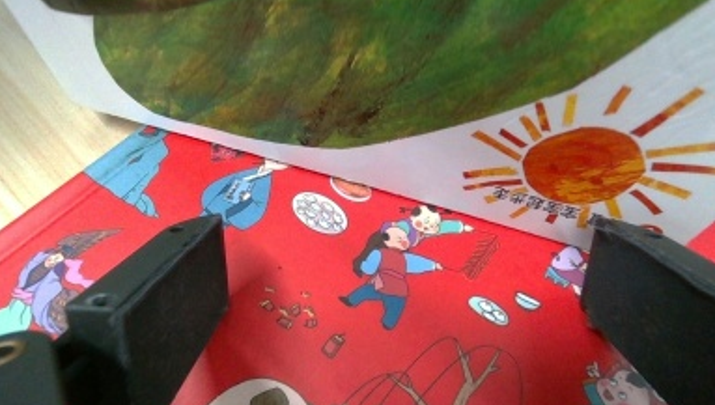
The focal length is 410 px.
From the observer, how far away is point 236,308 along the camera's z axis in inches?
3.84

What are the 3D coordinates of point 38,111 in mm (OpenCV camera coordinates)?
(-114, -33, 146)

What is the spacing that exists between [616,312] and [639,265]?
0.038ft

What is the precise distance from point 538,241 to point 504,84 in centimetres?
4.8

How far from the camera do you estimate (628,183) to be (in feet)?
0.273

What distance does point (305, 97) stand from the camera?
96mm

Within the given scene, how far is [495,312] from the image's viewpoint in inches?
3.79

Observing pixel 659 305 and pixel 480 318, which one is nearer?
pixel 659 305

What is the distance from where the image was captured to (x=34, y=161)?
134 mm

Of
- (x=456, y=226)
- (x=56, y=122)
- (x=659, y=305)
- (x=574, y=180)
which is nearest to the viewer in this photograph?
(x=659, y=305)

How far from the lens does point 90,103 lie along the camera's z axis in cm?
13.2

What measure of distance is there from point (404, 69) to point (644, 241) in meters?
0.054

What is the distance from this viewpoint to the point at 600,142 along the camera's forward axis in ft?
0.257

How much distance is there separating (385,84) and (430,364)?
0.062 m

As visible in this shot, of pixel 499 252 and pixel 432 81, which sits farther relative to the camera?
pixel 499 252

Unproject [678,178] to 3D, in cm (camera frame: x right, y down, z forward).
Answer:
(6.3, -0.5, 7.8)

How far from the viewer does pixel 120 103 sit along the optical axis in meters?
0.125

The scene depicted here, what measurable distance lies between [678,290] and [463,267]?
1.85 inches

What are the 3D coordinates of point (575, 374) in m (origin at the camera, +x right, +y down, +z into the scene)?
(0.049, 0.038, 0.089)

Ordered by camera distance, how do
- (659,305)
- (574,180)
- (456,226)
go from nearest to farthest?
1. (659,305)
2. (574,180)
3. (456,226)

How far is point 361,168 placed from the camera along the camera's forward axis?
4.30 inches

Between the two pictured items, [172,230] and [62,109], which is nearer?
[172,230]

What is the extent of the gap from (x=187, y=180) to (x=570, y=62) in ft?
0.328
